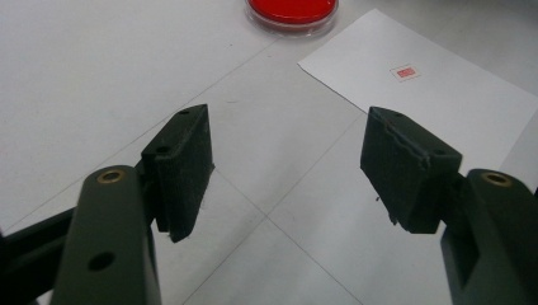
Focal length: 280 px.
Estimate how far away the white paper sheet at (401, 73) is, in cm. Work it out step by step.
Actual size: about 14.6 cm
Endpoints: (340, 34), (513, 144)
Size in pixels = sqrt((513 - 340)^2 + (144 - 34)^2) = 205 px
Distance = focal length * actual size / size in pixels = 280 * 14.6 / 205 = 19.9 cm
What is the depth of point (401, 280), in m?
0.137
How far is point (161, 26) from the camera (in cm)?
22.6
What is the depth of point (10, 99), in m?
0.182
